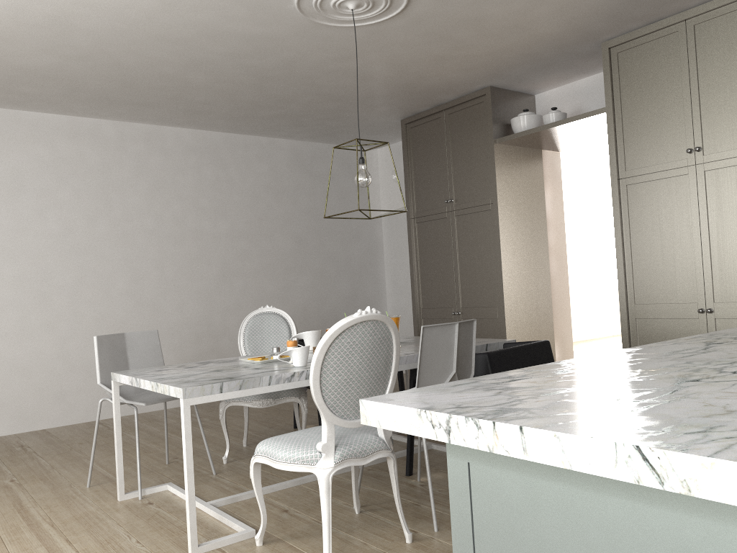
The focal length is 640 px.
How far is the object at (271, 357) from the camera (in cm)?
299.9
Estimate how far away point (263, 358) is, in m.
3.00
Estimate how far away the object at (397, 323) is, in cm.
321.3
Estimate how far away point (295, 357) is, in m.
2.63
